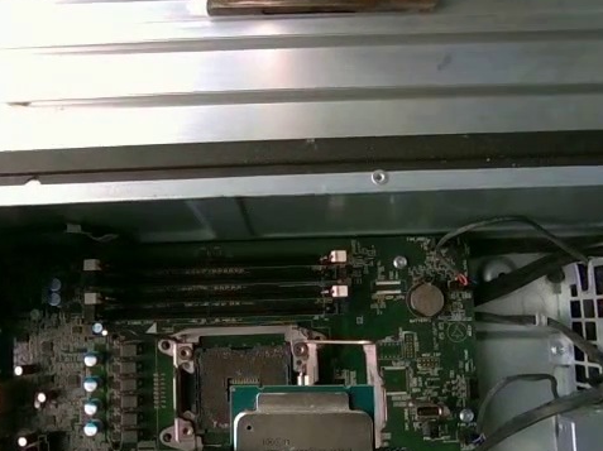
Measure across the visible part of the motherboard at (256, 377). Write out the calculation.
Physical span ≈ 27.5 cm
Opposite edges: (28, 390), (474, 365)
Apparent span = sqrt((474 - 28)^2 + (390 - 365)^2) = 447 px
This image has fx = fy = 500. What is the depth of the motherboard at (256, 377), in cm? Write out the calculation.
Depth = focal length * physical span / apparent span = 500 * 27.5 / 447 = 30.8 cm
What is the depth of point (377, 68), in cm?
33.5
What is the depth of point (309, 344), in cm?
29.8
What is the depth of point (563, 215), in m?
0.269
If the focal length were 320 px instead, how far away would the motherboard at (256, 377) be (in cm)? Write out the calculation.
Depth = focal length * physical span / apparent span = 320 * 27.5 / 447 = 19.7 cm
